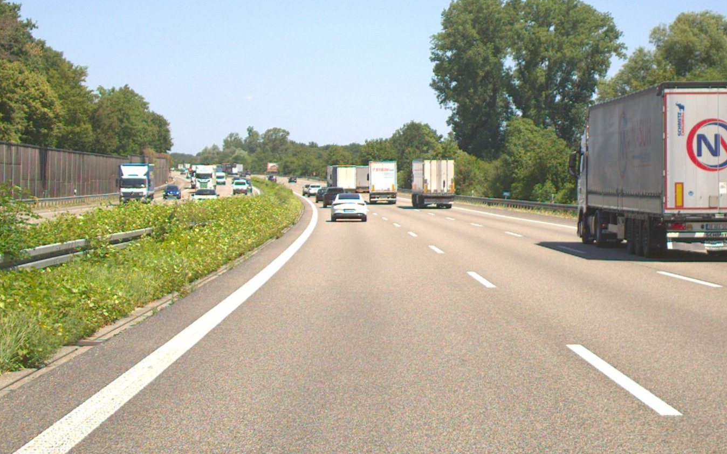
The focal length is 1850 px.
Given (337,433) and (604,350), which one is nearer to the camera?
(337,433)

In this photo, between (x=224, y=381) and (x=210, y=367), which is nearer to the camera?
(x=224, y=381)

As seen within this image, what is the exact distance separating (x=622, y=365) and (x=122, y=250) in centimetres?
1330

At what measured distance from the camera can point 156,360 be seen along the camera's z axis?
17093mm

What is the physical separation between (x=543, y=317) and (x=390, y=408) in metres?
9.78

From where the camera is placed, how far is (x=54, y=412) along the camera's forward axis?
13079mm

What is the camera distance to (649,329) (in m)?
20.8

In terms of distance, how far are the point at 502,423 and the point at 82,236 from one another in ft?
48.4

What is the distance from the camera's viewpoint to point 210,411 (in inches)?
518

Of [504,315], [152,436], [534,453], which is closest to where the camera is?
[534,453]

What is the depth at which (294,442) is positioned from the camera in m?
11.6

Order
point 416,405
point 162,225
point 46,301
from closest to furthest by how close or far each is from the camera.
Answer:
point 416,405 → point 46,301 → point 162,225

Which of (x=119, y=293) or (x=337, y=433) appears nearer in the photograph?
(x=337, y=433)

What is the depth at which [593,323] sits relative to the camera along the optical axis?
872 inches

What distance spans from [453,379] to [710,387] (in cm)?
215

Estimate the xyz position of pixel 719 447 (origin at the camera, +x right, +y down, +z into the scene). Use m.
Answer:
(2.18, 1.35, 11.32)

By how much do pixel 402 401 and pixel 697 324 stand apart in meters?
8.71

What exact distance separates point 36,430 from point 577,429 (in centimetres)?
353

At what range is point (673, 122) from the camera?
42.8m

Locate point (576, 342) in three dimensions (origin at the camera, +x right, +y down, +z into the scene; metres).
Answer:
(2.23, 1.20, 19.31)

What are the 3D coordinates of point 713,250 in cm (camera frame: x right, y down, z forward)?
(773, 51, 4073)

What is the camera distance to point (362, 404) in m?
13.7

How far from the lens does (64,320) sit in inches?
736
